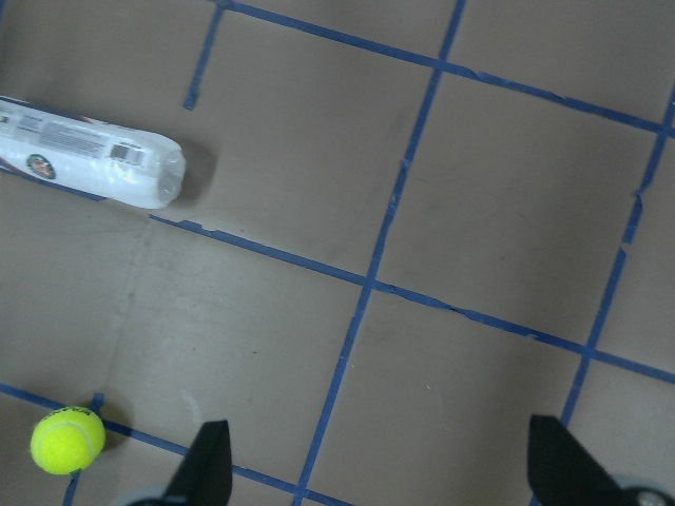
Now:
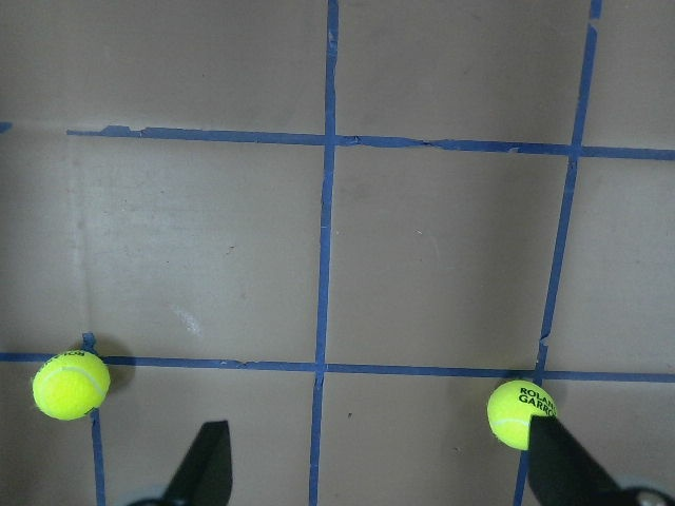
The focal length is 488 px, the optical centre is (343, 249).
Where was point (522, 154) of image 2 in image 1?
[539, 342]
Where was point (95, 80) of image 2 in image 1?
[187, 181]
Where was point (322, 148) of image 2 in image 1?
[360, 287]
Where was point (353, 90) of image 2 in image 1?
[401, 246]
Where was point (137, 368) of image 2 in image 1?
[130, 440]
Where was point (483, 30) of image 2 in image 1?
[525, 227]
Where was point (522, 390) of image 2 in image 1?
out of view
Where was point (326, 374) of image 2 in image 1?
[304, 500]
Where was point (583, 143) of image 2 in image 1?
[597, 348]
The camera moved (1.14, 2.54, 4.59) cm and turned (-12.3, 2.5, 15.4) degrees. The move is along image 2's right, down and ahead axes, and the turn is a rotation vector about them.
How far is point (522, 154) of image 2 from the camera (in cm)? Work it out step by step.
In image 1: (539, 342)
Lens distortion: small
Corrected for the turn = (539, 342) rotated by (12.3, -2.5, -15.4) degrees = (517, 186)
Disparity in y = 186 - 154 = 32 px
Pixels from centre = 186 - 249 = -63 px
Depth = (focal length * move down - pixels from centre * move ahead) / disparity = (488 * 2.54 - (-63) * 4.59) / 32 = (1239.52 - (-289.17)) / 32 = 1528.69 / 32 = 47.8 cm
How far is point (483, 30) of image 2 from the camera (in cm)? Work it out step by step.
In image 1: (525, 227)
Lens distortion: small
Corrected for the turn = (525, 227) rotated by (12.3, -2.5, -15.4) degrees = (482, 75)
Disparity in y = 75 - 30 = 45 px
Pixels from centre = 75 - 249 = -174 px
Depth = (focal length * move down - pixels from centre * move ahead) / disparity = (488 * 2.54 - (-174) * 4.59) / 45 = (1239.52 - (-798.66)) / 45 = 2038.18 / 45 = 45.3 cm
